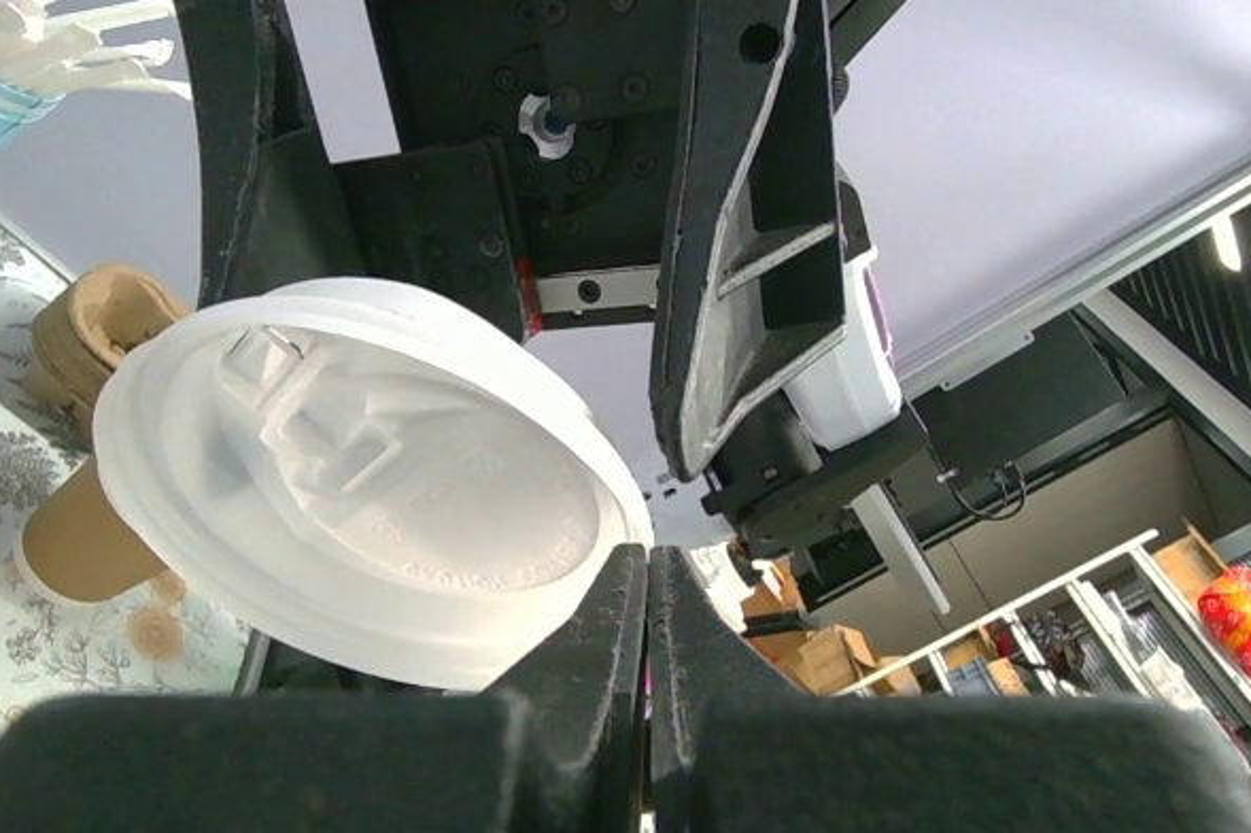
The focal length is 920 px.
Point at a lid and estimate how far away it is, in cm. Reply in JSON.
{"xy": [364, 472], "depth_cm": 16.0}
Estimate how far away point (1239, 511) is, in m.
4.33
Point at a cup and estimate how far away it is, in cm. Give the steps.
Location: (88, 562)
Edges: (47, 499), (110, 595)
Span in the image = √((110 - 47)² + (595 - 499)²) = 115 px
Physical span ≈ 6.4 cm
Depth = focal length × physical span / span in the image = 920 × 6.4 / 115 = 51.2 cm
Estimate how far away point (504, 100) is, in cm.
21.8
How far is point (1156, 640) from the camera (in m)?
4.08
